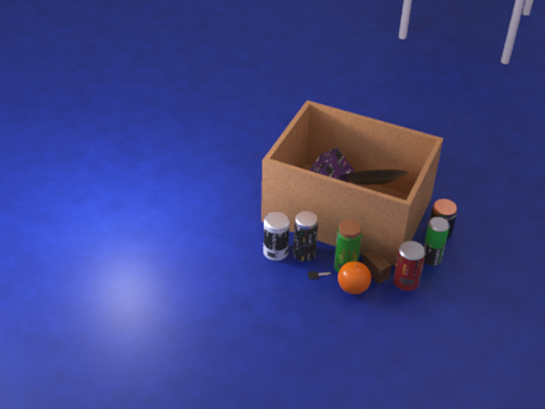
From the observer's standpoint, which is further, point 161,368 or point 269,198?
point 269,198

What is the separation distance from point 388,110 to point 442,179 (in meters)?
0.366

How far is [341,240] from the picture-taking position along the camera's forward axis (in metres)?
2.073

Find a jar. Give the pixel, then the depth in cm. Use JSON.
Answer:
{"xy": [347, 243], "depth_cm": 206.7}

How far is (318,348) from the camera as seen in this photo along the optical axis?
197.2 centimetres

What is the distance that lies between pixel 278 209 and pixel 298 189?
10.8 centimetres

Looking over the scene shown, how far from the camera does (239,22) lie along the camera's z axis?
10.150 ft

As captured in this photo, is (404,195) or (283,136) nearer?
(283,136)

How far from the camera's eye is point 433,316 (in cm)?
205.3

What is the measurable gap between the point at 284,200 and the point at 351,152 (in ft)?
0.979

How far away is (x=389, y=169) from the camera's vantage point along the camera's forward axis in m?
2.358

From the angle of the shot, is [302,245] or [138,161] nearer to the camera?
[302,245]

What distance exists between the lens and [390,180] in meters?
2.193

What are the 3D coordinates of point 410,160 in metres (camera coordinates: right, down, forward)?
(0.387, -0.123, 2.307)

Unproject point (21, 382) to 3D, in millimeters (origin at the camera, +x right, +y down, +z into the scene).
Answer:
(-572, 405, 1881)

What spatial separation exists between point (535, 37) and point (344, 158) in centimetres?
117.6

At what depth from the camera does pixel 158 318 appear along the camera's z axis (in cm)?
202.9

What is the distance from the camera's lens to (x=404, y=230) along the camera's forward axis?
2086mm
